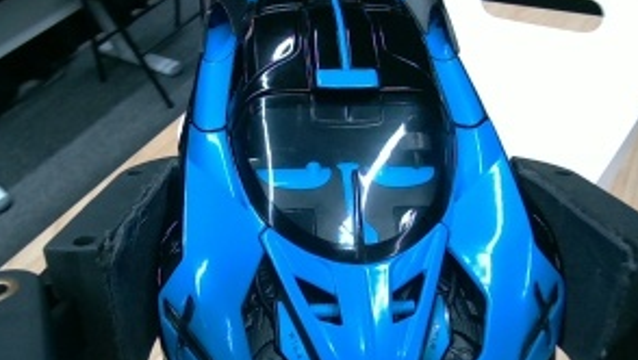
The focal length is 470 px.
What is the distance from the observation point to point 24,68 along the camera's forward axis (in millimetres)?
1848

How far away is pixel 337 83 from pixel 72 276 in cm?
5.5

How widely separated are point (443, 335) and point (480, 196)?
0.99 inches

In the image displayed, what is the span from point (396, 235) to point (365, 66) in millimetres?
33

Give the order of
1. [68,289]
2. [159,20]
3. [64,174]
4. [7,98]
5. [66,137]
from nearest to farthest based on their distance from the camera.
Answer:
[68,289], [64,174], [66,137], [7,98], [159,20]

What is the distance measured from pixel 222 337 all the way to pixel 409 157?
4.4 cm

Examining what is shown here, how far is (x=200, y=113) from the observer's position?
0.09 meters

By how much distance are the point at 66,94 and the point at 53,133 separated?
24.3 centimetres

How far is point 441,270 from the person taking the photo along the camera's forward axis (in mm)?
78

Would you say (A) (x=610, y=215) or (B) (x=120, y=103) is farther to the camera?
(B) (x=120, y=103)

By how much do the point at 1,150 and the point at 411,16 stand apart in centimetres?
195.2

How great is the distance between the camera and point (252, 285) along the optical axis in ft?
0.25

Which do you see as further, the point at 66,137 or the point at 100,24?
the point at 100,24

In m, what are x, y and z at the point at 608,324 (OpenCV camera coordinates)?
(0.045, 0.023, 0.072)

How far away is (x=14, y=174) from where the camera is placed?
1.57 meters

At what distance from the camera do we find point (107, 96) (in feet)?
5.89

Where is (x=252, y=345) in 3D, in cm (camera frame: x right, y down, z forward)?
(-1.0, 2.6, 7.2)

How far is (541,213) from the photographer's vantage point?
0.09 m

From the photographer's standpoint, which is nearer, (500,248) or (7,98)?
(500,248)

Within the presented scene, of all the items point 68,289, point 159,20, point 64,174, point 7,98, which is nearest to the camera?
point 68,289

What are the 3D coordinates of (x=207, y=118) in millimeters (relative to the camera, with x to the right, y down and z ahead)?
(-21, -11, 88)

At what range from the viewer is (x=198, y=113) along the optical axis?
89mm

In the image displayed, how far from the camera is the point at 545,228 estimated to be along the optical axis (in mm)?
87
